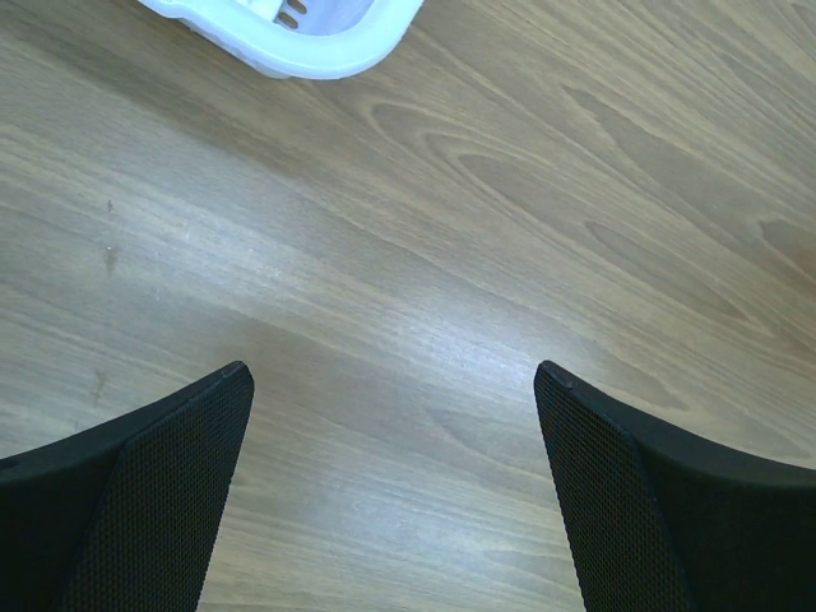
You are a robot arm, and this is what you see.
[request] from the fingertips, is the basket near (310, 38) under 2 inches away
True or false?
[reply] False.
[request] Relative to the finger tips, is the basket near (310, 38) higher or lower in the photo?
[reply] Higher.
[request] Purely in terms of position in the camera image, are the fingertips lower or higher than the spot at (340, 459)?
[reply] Higher.
